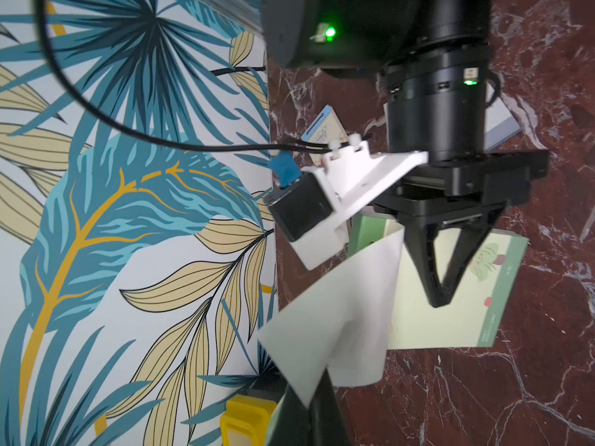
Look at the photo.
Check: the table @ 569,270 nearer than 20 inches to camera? Yes
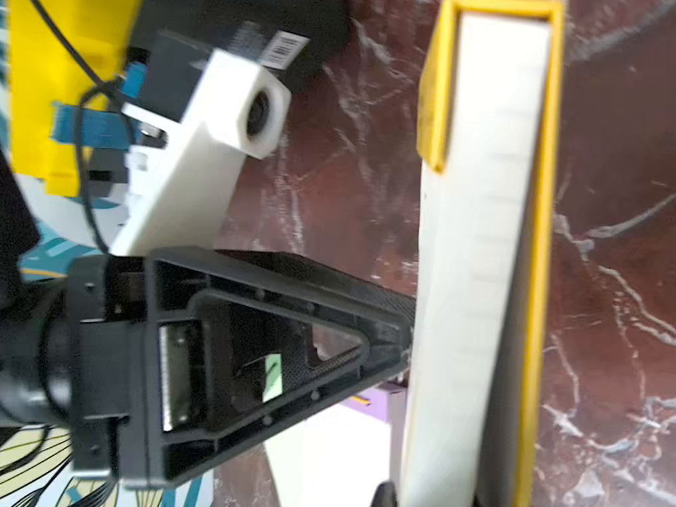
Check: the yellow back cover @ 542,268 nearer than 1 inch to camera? No
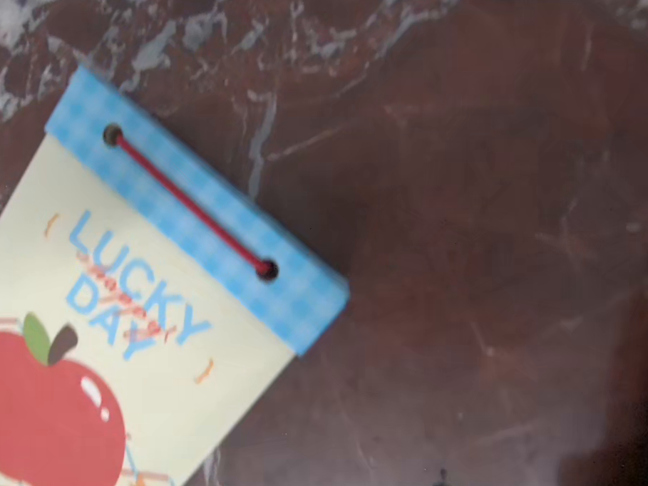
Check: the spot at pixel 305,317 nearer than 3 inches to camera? No
